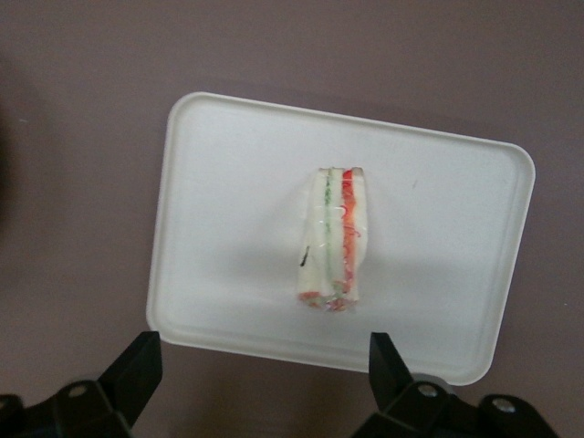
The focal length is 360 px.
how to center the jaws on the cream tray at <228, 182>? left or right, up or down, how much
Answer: left by 5.5 centimeters / up by 6.1 centimeters
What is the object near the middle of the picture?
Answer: A wrapped sandwich
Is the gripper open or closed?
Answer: It is open.
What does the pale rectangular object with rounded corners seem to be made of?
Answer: It seems to be made of plastic.
